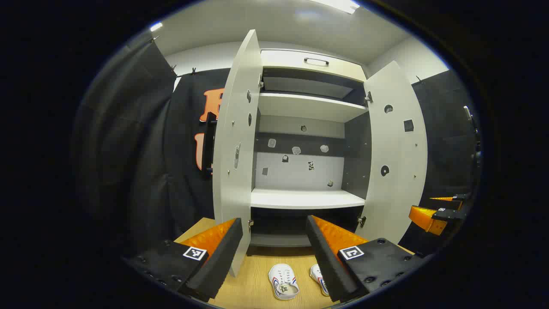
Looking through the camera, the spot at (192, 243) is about 8 cm away.
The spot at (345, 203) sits 46 cm from the camera.
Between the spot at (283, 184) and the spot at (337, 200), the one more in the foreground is the spot at (337, 200).
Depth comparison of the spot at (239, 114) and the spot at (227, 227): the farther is the spot at (239, 114).
